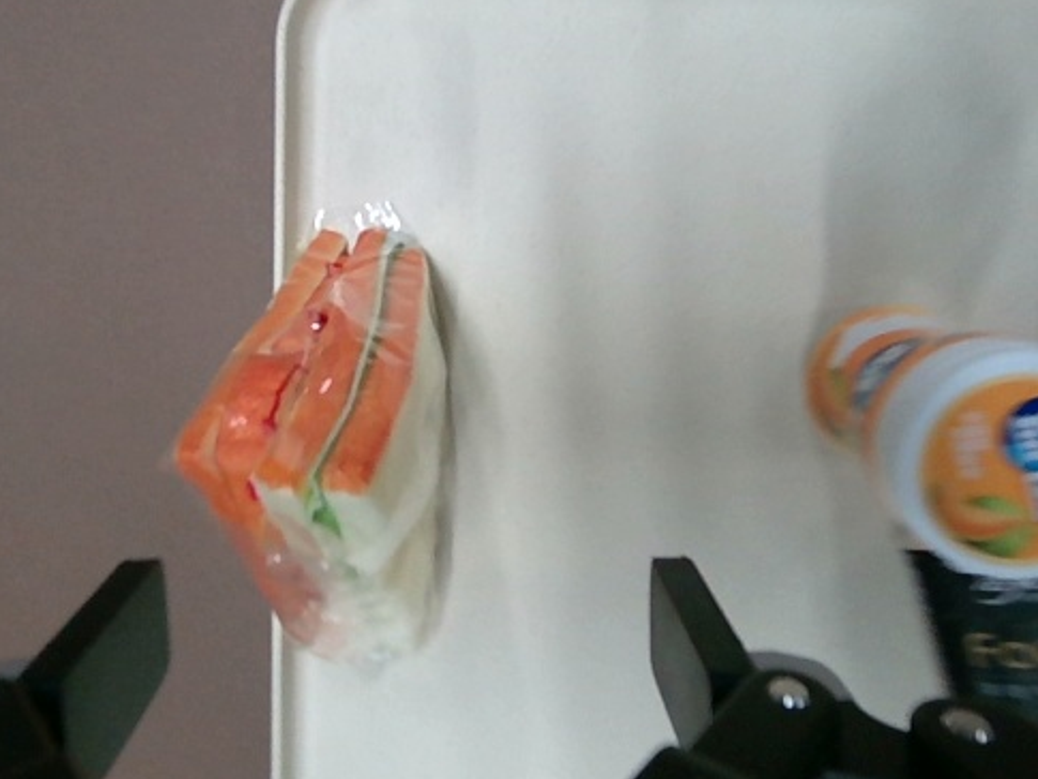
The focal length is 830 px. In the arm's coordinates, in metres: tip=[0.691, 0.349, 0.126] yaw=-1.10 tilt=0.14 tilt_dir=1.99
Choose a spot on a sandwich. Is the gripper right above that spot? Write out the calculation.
Sandwich: at (334, 450)
Spot straight below the gripper: (494, 393)
Error right in the image ≈ -0.025 m
Error up in the image ≈ 0.012 m (measured parallel to the ground, though from here the point appears below the landing spot)
Image right, in the arm's axes = (cos(yaw), sin(yaw)) = (cos(-1.10), sin(-1.10)) = (0.454, -0.891)
Image up, in the arm's axes = (-sin(yaw), cos(yaw)) = (0.891, 0.454)
Move = error right × image right + error up × image up = -0.025 × (0.454, -0.891) + 0.012 × (0.891, 0.454) = (-0.001, 0.028) m
Goal = tip + move = (0.691, 0.349) + (-0.001, 0.028) = (0.690, 0.377) m
Distance to move = √((-0.001)² + 0.028²) = 0.028 m
Lined up (within 0.02 m)? 0.028 ≥ 0.02, so no
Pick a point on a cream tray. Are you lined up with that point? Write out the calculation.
Cream tray: at (673, 176)
Spot straight below the gripper: (494, 393)
Error right in the image ≈ 0.059 m
Error up in the image ≈ 0.072 m
Image right, in the arm's axes = (cos(yaw), sin(yaw)) = (cos(-1.10), sin(-1.10)) = (0.454, -0.891)
Image up, in the arm's axes = (-sin(yaw), cos(yaw)) = (0.891, 0.454)
Move = error right × image right + error up × image up = 0.059 × (0.454, -0.891) + 0.072 × (0.891, 0.454) = (0.091, -0.020) m
Goal = tip + move = (0.691, 0.349) + (0.091, -0.020) = (0.782, 0.329) m
Distance to move = √(0.091² + (-0.020)²) = 0.093 m
Lined up (within 0.02 m)? 0.093 ≥ 0.02, so no
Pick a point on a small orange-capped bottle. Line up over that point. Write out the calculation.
Small orange-capped bottle: at (962, 454)
Spot straight below the gripper: (494, 393)
Error right in the image ≈ 0.115 m
Error up in the image ≈ 0.009 m (measured parallel to the ground, though from here the point appears below the landing spot)
Image right, in the arm's axes = (cos(yaw), sin(yaw)) = (cos(-1.10), sin(-1.10)) = (0.454, -0.891)
Image up, in the arm's axes = (-sin(yaw), cos(yaw)) = (0.891, 0.454)
Move = error right × image right + error up × image up = 0.115 × (0.454, -0.891) + 0.009 × (0.891, 0.454) = (0.060, -0.098) m
Goal = tip + move = (0.691, 0.349) + (0.060, -0.098) = (0.751, 0.251) m
Distance to move = √(0.060² + (-0.098)²) = 0.115 m
Already lined up (within 0.02 m)? 0.115 ≥ 0.02, so no
